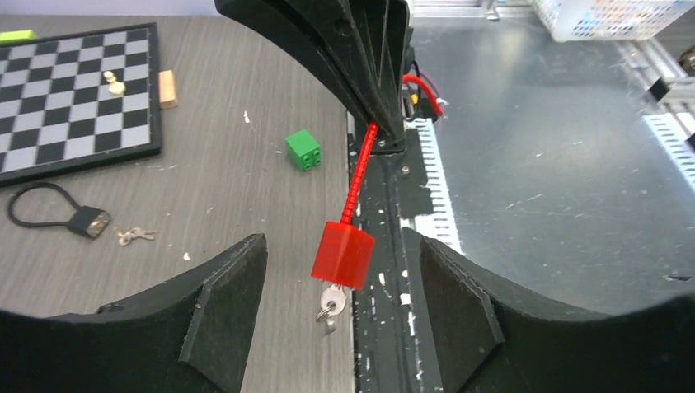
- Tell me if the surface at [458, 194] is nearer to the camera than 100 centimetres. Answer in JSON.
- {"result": true}
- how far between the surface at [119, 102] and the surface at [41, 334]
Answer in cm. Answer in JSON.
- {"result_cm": 58.8}
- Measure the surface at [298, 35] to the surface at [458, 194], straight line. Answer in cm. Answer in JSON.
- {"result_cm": 35.1}
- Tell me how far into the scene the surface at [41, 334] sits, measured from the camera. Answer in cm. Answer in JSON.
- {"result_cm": 4.4}
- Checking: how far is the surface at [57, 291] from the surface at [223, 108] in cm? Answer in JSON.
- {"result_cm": 31.8}
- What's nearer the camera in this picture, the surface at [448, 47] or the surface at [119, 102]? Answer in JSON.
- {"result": "surface at [119, 102]"}
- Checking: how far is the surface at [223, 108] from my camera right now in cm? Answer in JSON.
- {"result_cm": 55.2}
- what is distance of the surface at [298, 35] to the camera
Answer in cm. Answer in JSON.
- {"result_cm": 16.9}
